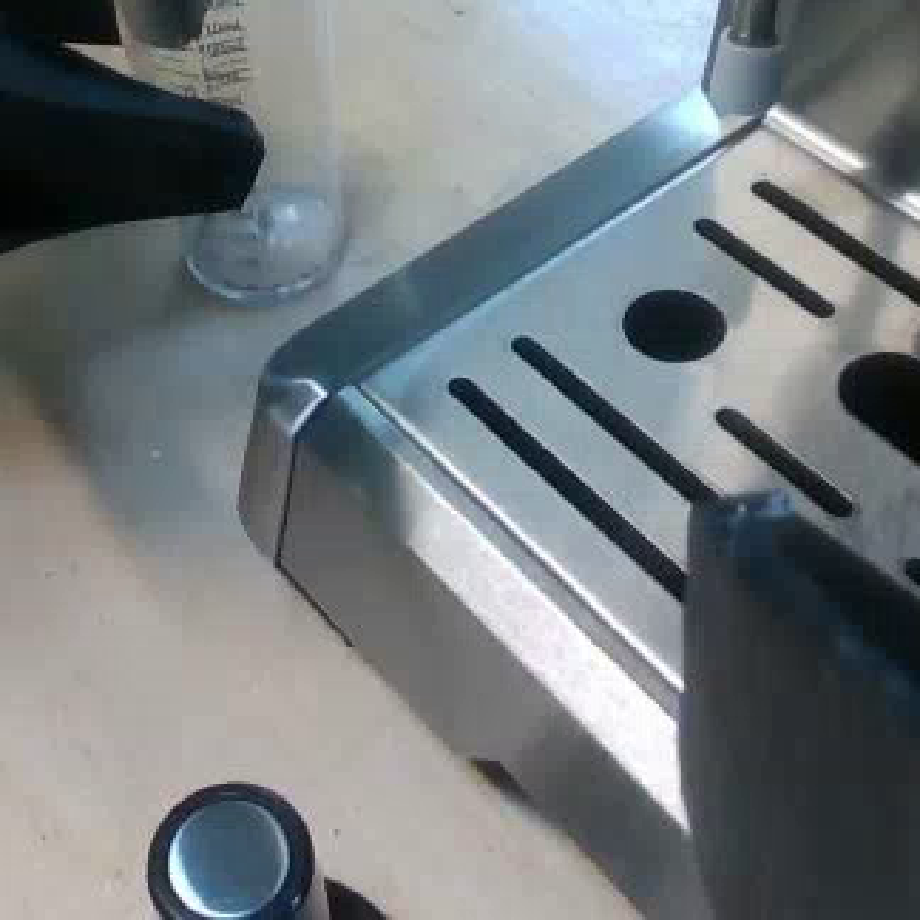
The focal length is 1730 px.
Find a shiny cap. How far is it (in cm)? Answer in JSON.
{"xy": [234, 861], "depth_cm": 25.6}
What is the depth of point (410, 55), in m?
0.489
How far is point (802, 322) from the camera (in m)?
0.331
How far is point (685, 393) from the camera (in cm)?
32.2
